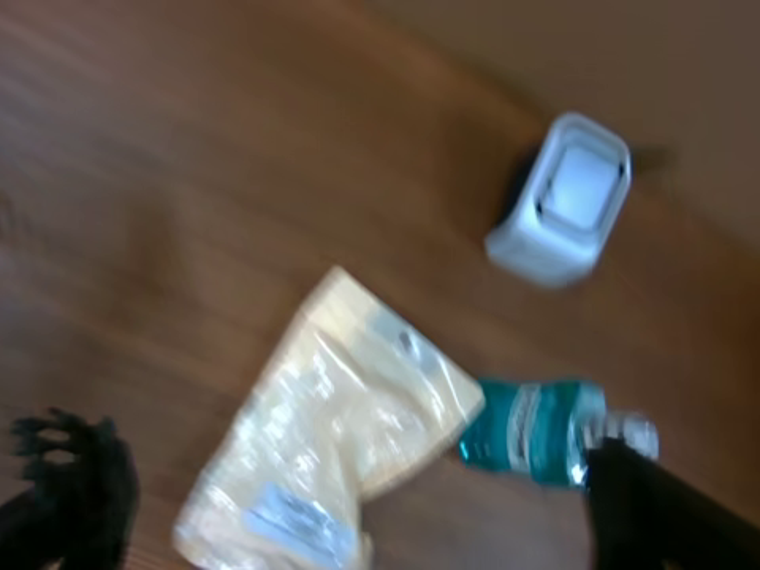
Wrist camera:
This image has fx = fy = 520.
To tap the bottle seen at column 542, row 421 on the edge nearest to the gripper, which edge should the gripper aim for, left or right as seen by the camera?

left

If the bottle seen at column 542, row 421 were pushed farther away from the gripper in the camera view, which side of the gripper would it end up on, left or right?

right

